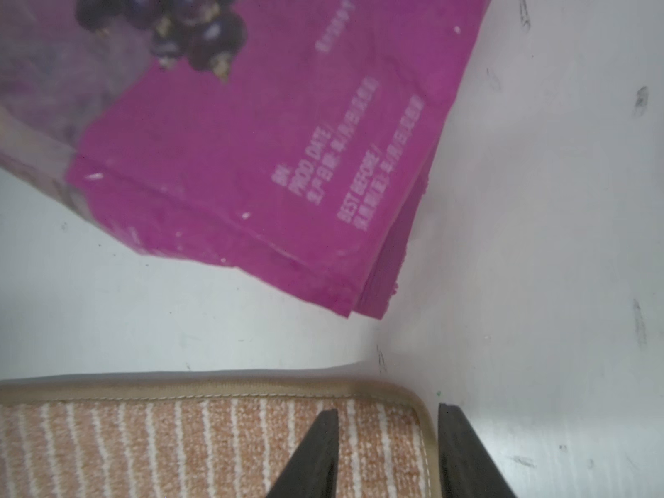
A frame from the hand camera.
- further back: the spot at (x=474, y=130) or the spot at (x=238, y=211): spot at (x=474, y=130)
- camera depth of the purple snack packet near (x=229, y=173) (meters): 0.074
- the spot at (x=557, y=334) observed depth (meters): 0.099
- the purple snack packet near (x=229, y=173) ↔ the spot at (x=557, y=334) distance (meters): 0.126
- which farther the spot at (x=137, y=27) or the spot at (x=63, y=389): spot at (x=63, y=389)
- distance from camera to the spot at (x=39, y=243) (meters): 0.153
- distance the spot at (x=63, y=389) to the spot at (x=387, y=460) (meters): 0.157
- the spot at (x=387, y=460) depth (from camera) (meters): 0.112
